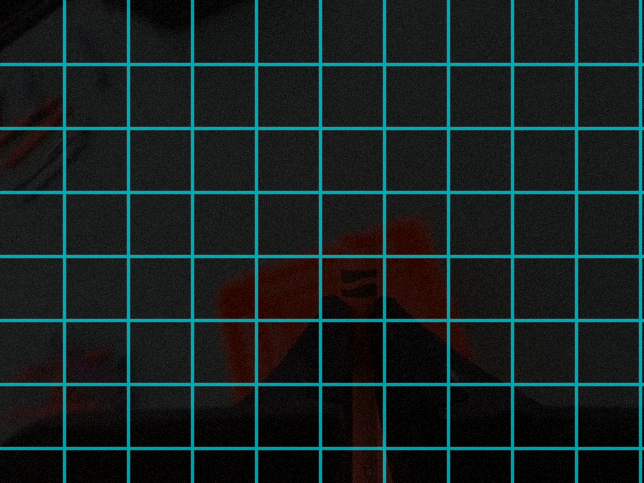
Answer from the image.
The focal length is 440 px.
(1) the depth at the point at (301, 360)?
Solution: 7.3 cm.
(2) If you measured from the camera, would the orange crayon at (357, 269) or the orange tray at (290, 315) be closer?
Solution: The orange crayon.
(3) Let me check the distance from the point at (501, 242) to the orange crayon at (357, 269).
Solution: 17.1 cm.
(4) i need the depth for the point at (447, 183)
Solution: 26.3 cm.
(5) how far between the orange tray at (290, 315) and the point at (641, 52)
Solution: 25.1 cm.
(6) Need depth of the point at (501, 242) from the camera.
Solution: 24.3 cm.
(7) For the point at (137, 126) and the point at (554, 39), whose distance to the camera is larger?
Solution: The point at (137, 126).
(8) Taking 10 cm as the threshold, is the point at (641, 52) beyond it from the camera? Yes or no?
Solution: Yes.
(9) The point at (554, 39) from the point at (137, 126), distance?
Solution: 32.0 cm.
